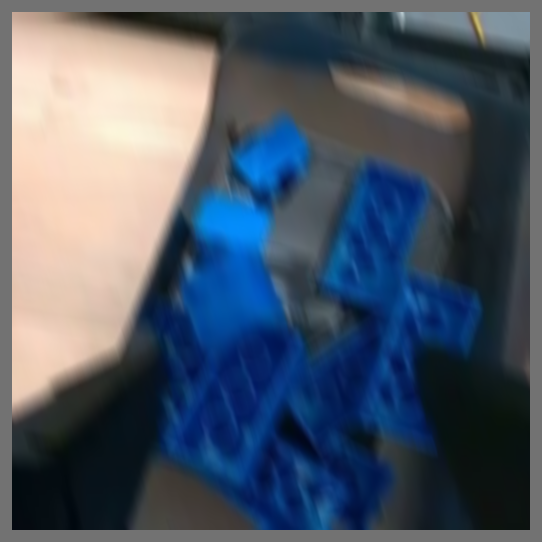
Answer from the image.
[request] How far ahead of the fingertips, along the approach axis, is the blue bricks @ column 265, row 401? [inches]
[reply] Around 2.1 inches
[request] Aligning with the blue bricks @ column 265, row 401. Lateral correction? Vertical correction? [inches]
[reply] Left: 0.2 inches and down: 2.1 inches
